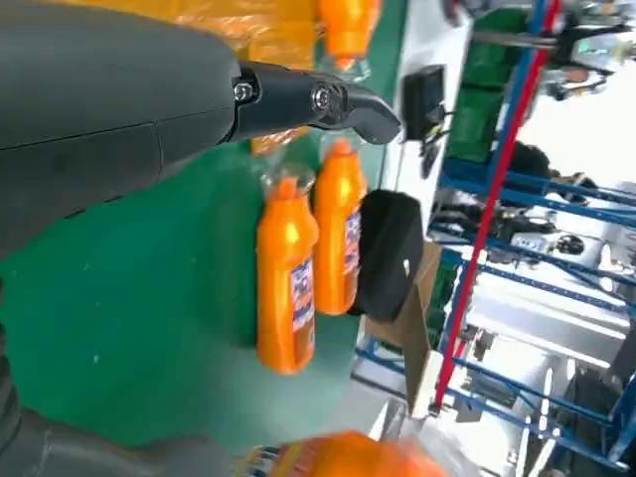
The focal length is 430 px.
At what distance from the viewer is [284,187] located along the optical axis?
0.502 metres

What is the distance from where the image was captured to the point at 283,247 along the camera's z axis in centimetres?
50.7

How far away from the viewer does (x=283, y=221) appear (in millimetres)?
502

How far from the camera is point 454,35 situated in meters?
1.128

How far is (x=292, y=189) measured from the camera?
0.504 metres

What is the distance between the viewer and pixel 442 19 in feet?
3.268
